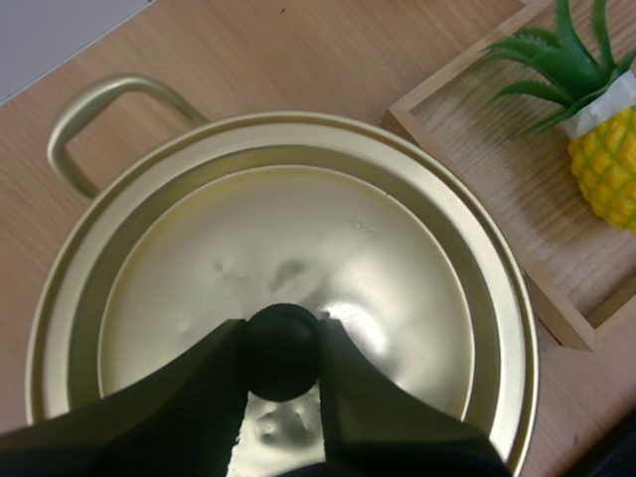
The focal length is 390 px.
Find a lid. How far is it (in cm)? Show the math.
Position in the image: (312, 211)
Edges: (59, 255), (528, 303)
Apparent size = sqrt((528 - 59)**2 + (303 - 255)**2) = 471 px
Physical size ~ 17.1 cm
Depth = focal length * physical size / apparent size = 390 * 17.1 / 471 = 14.2 cm
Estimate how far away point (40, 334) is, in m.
0.135
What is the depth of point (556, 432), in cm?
20.7
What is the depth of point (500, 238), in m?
0.142
